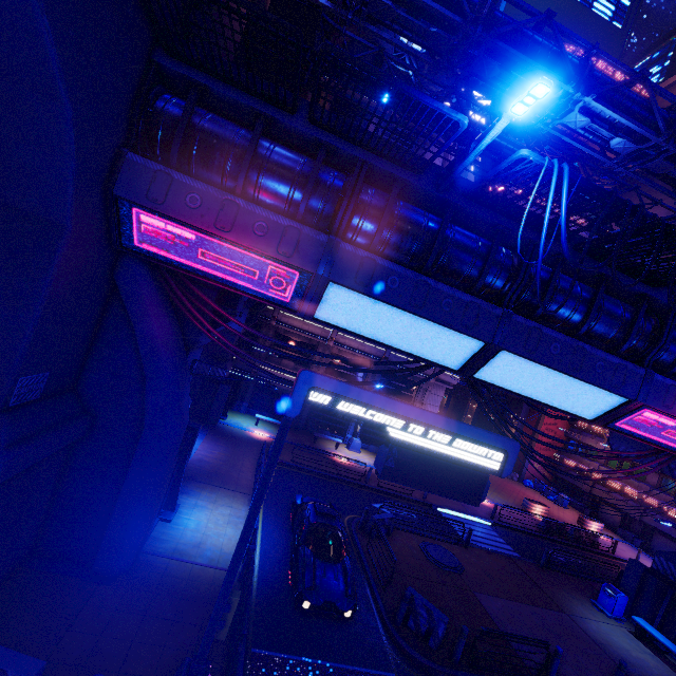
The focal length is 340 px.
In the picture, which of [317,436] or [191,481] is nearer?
[191,481]

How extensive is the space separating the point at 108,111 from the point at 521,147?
24450 millimetres

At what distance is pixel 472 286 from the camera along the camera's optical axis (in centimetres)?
915

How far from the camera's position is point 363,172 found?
8086mm

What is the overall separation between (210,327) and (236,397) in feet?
67.0

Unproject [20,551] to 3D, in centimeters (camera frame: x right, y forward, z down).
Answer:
(-781, 831, 526)

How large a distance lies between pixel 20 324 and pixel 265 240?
200 inches

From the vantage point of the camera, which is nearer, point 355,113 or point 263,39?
point 355,113

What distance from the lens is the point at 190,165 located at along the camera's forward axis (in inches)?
312

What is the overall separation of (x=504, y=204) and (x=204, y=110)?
7689 mm

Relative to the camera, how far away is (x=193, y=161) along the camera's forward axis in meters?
7.86

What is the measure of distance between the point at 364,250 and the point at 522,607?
660 inches

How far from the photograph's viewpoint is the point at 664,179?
57.4 ft

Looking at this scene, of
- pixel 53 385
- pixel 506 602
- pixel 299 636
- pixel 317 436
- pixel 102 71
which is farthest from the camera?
pixel 317 436

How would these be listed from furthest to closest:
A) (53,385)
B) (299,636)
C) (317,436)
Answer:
(317,436) > (299,636) > (53,385)

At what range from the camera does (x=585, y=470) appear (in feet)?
36.3

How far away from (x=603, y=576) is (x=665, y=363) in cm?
1952

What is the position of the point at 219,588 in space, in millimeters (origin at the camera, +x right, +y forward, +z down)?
(-3505, 9969, 7399)

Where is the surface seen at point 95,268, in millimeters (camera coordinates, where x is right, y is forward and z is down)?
(-5695, 7941, -1626)

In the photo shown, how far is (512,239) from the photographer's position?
9.43 m

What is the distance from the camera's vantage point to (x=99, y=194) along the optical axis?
714cm

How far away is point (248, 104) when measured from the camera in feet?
24.7

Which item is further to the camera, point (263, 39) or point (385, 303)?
point (263, 39)
